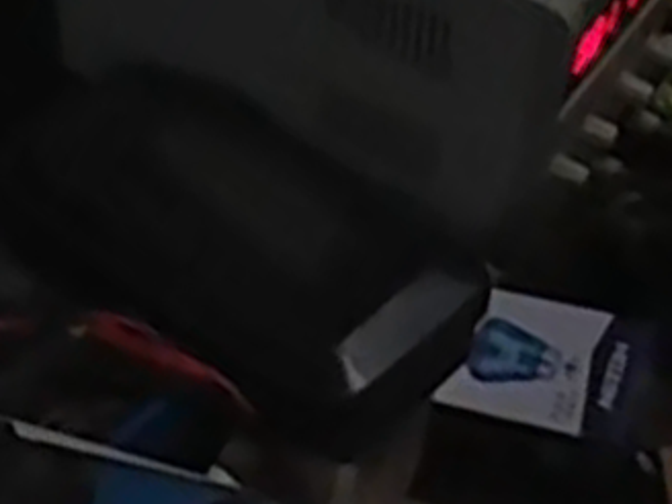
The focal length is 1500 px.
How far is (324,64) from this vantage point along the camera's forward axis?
642 mm

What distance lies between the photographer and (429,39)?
0.608 meters

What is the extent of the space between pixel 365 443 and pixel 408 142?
5.15 inches

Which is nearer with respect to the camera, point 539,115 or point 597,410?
point 539,115

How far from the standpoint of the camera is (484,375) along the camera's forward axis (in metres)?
0.897

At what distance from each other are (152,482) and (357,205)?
0.311m

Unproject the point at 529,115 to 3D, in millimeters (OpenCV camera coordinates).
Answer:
(78, -55, 613)

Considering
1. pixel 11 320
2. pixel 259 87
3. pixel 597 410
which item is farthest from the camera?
pixel 597 410

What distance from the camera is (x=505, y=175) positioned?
637 millimetres

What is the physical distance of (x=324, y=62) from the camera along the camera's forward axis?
2.103 feet

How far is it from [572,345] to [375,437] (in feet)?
1.016

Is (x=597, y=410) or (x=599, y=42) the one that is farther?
(x=597, y=410)

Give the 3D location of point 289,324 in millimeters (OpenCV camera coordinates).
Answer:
(-19, 29, 601)

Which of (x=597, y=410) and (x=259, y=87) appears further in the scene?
(x=597, y=410)

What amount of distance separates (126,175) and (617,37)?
0.702ft

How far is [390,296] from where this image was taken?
1.974 feet

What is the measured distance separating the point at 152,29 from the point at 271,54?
0.064 meters

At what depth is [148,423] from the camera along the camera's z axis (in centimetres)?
53.9

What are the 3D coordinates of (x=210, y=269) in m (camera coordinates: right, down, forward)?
(-0.051, 0.007, 0.609)

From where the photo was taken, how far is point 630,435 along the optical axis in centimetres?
87.6

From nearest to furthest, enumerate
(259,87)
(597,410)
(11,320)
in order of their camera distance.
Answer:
(11,320) → (259,87) → (597,410)

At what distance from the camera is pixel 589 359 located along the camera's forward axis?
0.888 meters

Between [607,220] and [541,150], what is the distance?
10.07 inches
